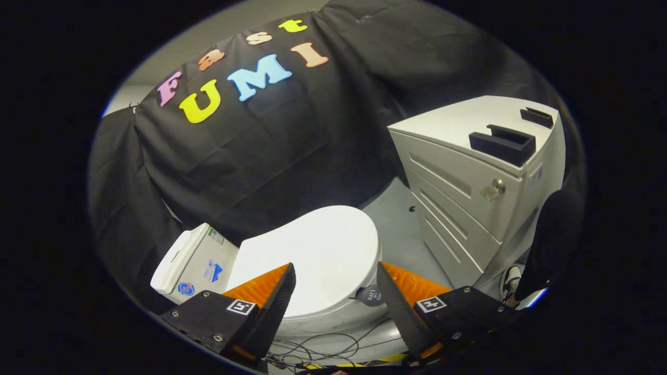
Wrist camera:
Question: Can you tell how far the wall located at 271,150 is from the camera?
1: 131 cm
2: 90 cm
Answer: 2

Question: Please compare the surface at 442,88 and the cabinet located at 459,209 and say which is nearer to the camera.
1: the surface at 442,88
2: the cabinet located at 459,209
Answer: 2

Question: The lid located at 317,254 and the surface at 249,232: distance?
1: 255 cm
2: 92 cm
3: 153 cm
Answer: 2

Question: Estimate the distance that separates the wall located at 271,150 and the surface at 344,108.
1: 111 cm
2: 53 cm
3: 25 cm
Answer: 2

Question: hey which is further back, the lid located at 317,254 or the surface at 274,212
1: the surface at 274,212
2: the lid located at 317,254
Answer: 1

